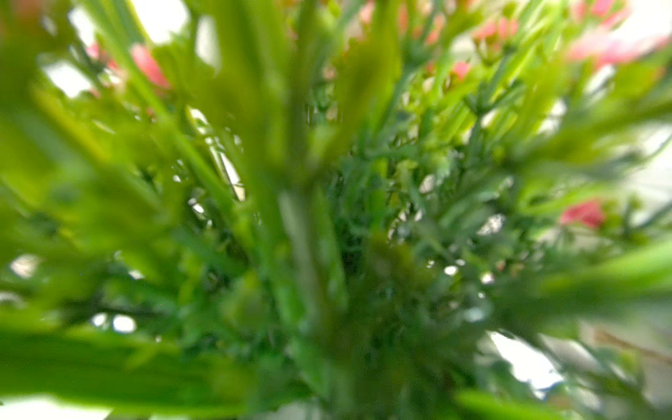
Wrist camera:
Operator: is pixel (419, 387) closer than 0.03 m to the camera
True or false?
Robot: false
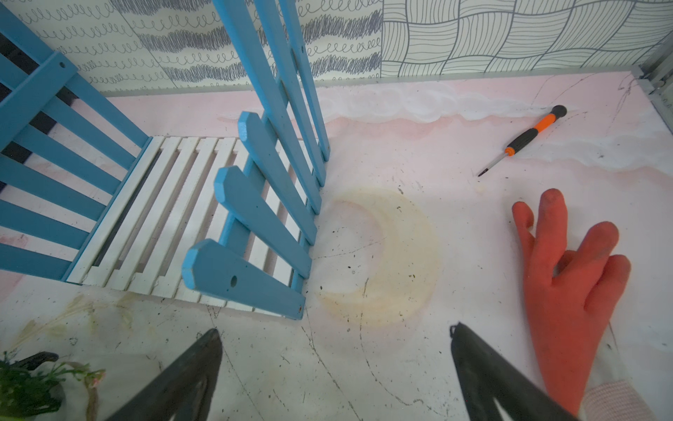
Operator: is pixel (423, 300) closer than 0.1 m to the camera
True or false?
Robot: false
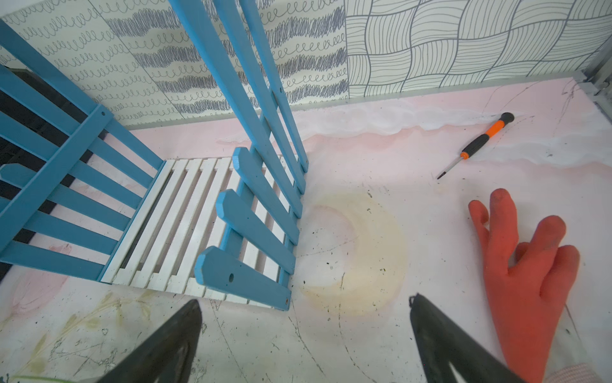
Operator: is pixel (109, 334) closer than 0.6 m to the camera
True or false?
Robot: true
